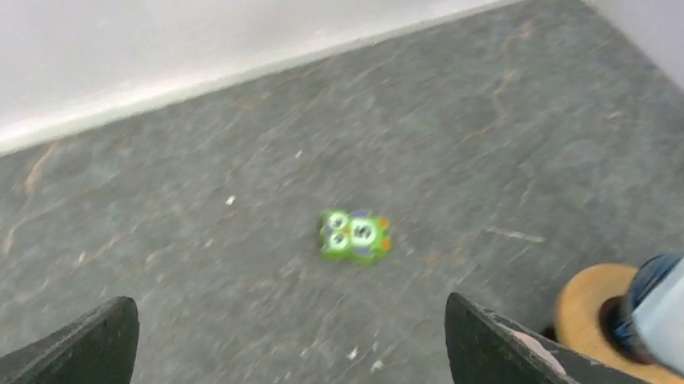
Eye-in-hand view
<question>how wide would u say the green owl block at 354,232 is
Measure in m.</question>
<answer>approx. 0.07 metres</answer>
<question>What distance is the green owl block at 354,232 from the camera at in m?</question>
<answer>approx. 0.54 metres</answer>
